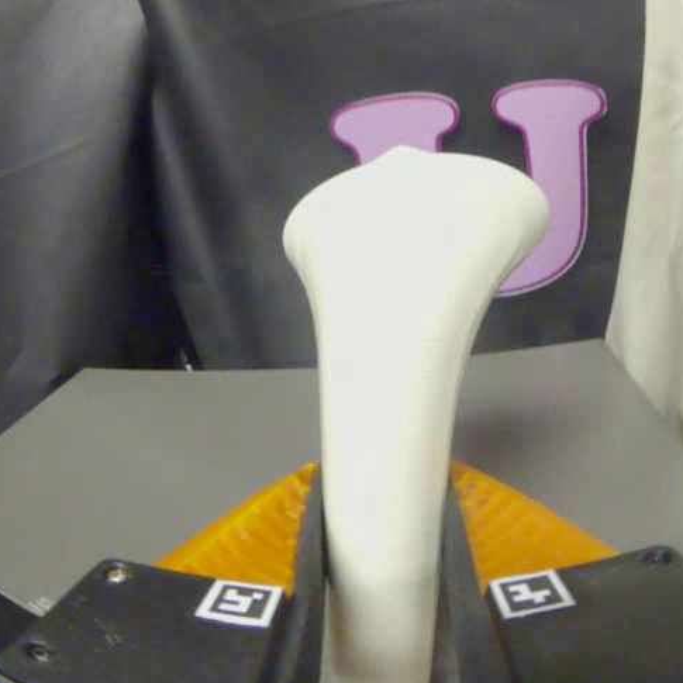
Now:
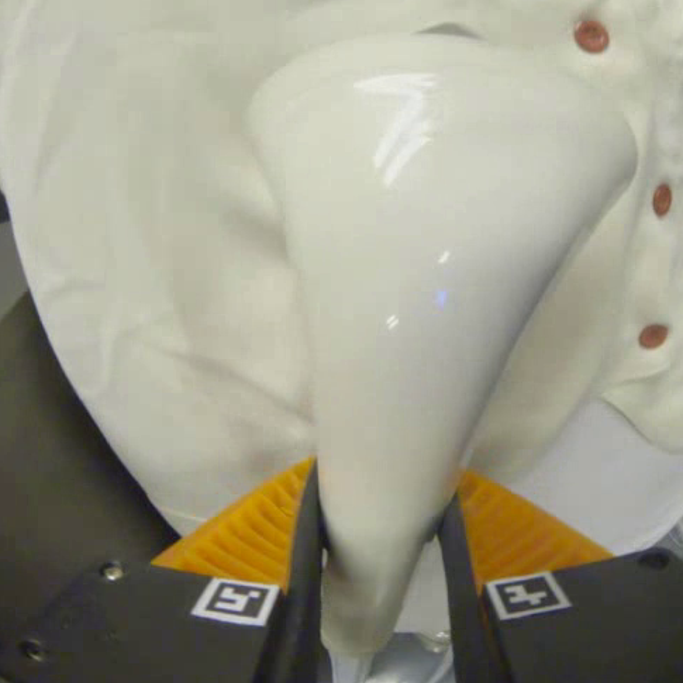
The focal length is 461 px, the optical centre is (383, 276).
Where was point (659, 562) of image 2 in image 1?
on the gripper
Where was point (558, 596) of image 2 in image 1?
on the gripper
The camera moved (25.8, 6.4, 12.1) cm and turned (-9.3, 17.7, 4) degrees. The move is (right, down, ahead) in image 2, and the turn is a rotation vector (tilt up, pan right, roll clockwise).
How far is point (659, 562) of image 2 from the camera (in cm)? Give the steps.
In image 1: it moves with the camera, so can't triangulate
Depth by eye ~ 5.8 cm
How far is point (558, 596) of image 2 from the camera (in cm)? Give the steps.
In image 1: it moves with the camera, so can't triangulate
Depth by eye ~ 5.6 cm
